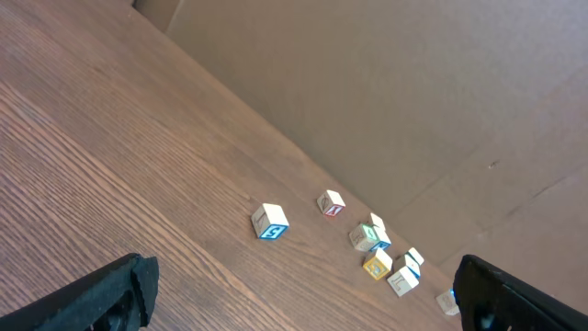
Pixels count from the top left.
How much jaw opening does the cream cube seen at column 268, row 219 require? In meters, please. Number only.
0.038
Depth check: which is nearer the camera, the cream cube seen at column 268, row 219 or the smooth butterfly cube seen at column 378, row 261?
cream cube
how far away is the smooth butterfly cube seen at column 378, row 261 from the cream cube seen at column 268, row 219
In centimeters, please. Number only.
20.1
